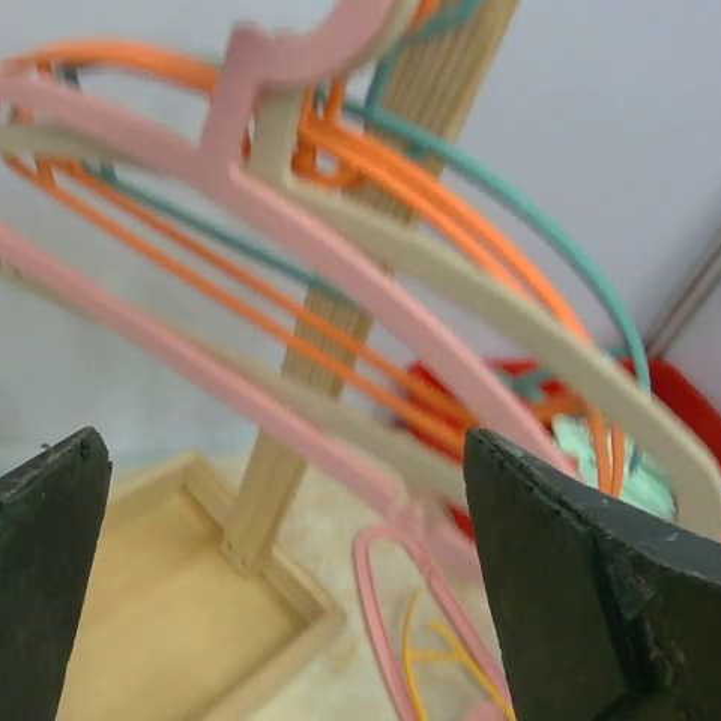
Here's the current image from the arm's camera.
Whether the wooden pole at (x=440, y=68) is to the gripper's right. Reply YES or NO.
YES
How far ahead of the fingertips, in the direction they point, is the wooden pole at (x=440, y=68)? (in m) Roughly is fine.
Roughly 0.22 m
